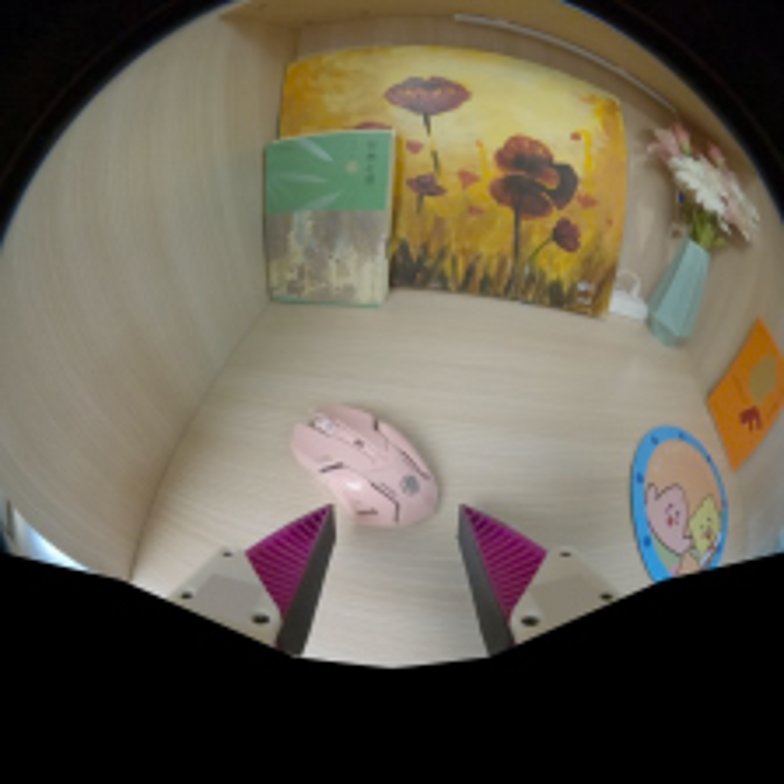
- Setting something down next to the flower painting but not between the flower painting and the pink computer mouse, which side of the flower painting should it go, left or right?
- right
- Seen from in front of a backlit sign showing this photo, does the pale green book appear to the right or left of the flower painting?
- left
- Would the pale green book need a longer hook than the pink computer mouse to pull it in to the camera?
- yes
